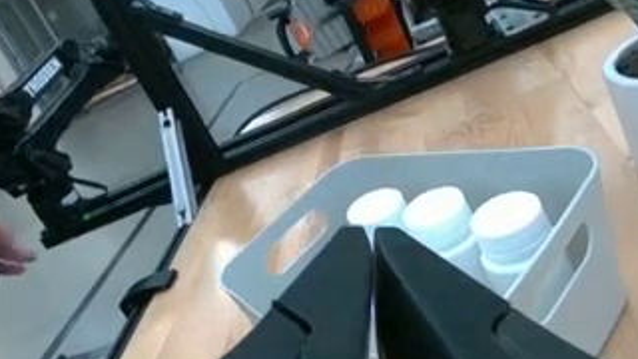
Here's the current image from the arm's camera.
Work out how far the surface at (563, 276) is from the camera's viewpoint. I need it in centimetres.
Approximately 29.8 centimetres
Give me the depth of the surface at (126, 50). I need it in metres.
Approximately 0.796 metres
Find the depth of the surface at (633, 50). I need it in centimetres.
Approximately 41.5 centimetres
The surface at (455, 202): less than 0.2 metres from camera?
No
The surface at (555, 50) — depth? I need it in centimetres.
Approximately 69.4 centimetres
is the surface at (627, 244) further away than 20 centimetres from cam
Yes
